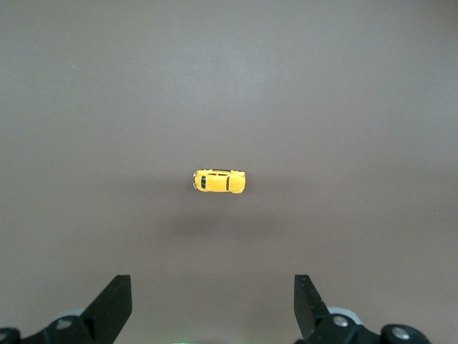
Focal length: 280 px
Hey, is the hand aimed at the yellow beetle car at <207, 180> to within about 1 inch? Nope.
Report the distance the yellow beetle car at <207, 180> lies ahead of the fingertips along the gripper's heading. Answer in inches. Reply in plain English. 15.7 inches forward.
